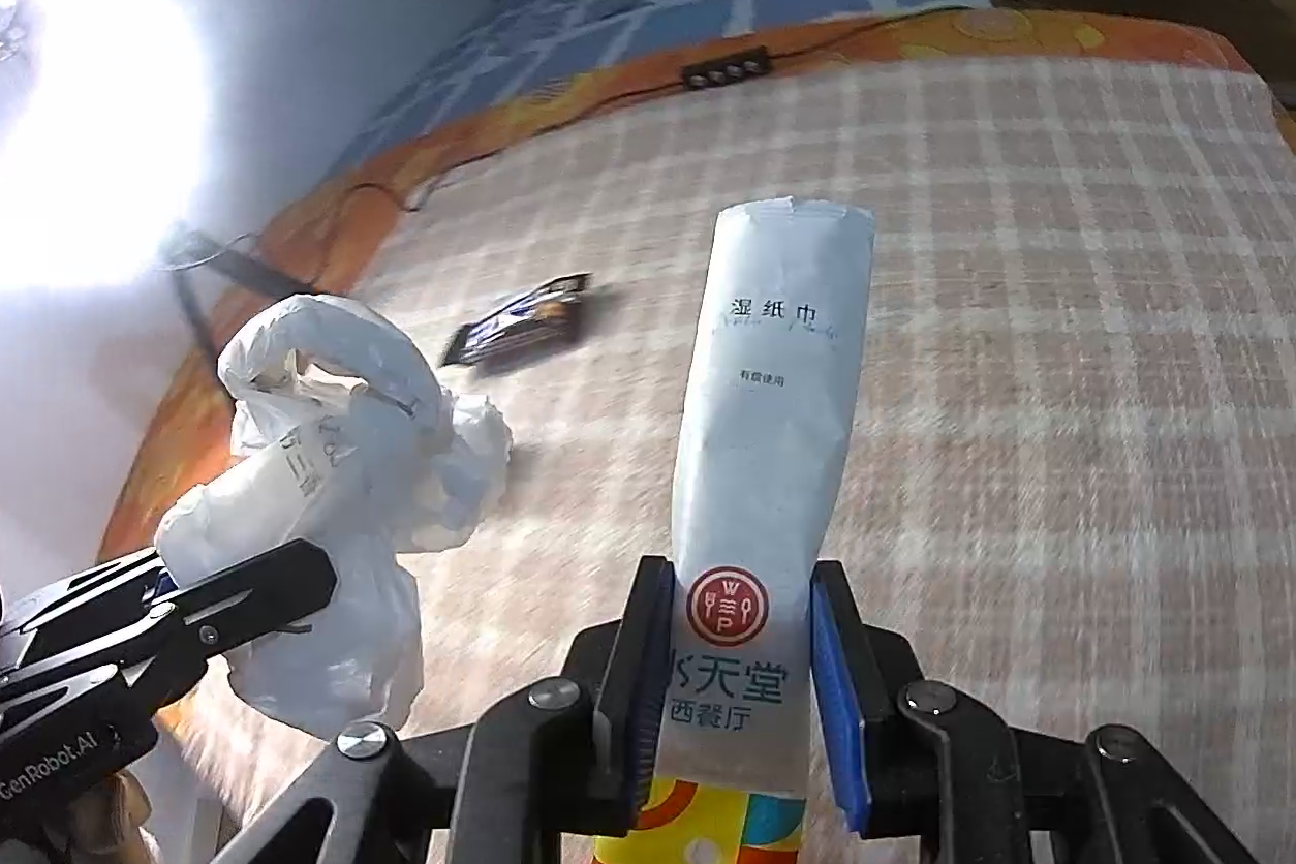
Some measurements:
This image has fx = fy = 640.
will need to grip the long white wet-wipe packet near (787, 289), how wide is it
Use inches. 1.3 inches.
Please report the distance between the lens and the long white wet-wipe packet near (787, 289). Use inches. 5.6 inches.
